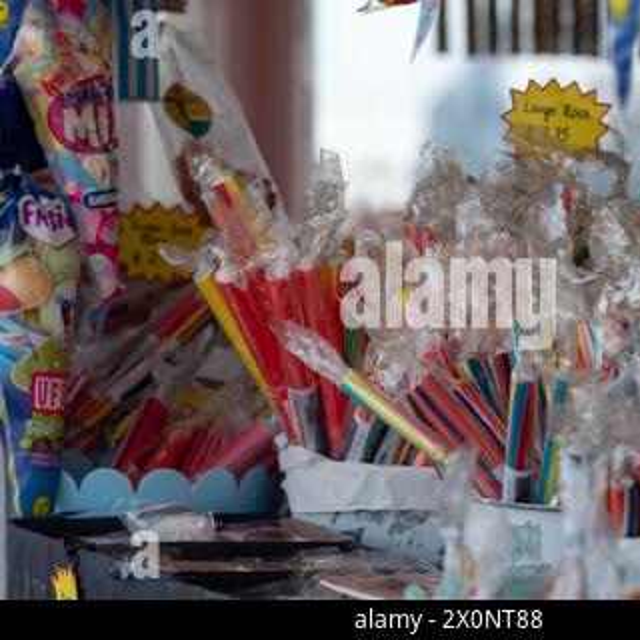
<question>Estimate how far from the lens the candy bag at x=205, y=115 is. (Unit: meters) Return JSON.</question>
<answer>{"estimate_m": 2.181}</answer>
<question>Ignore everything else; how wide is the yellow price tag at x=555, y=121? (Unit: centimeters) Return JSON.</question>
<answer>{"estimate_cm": 7.9}</answer>
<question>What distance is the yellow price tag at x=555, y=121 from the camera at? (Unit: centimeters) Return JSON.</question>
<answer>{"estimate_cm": 190.9}</answer>
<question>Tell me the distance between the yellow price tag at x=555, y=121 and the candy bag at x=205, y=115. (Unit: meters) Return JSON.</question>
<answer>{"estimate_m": 0.411}</answer>
